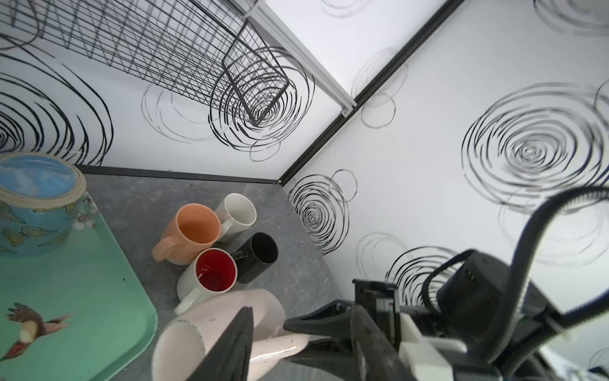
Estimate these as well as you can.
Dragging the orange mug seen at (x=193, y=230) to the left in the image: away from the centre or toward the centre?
Away from the centre
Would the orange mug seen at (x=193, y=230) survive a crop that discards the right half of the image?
Yes
